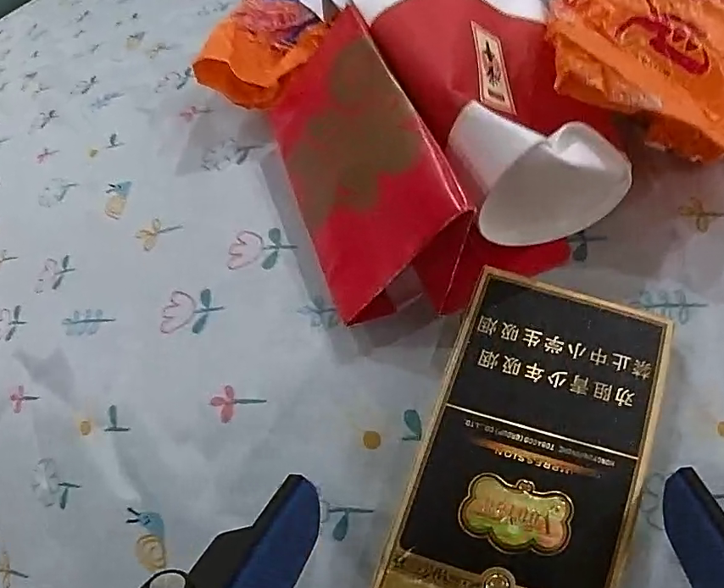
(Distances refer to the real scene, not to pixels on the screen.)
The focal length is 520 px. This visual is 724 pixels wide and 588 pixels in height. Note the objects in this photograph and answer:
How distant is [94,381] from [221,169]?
8.9 centimetres

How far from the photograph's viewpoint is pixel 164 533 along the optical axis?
0.132 m

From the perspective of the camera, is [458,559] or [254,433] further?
[254,433]

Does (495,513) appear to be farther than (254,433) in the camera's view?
No

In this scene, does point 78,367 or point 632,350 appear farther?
point 78,367

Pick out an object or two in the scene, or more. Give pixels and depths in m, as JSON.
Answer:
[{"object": "black-and-gold cigarette box", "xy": [528, 460], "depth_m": 0.111}, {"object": "flower-print tablecloth", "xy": [62, 376], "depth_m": 0.165}, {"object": "red foil bag", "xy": [366, 172], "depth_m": 0.134}, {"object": "red-and-white carton", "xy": [486, 63], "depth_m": 0.128}]

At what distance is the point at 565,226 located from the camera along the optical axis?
13.6cm

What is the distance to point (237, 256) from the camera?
170 mm

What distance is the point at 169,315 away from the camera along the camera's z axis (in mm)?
165

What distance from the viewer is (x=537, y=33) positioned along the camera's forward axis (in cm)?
14.5

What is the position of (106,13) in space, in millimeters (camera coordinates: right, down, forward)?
(-195, -198, 304)

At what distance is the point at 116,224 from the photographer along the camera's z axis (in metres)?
0.192

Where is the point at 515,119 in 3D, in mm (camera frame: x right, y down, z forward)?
(39, -47, 128)

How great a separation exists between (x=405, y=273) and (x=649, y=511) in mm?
95

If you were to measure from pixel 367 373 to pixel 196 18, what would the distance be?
0.782 ft

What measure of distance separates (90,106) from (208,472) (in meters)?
0.210

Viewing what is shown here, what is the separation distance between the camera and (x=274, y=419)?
14.1 cm

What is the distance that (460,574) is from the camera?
10.3cm
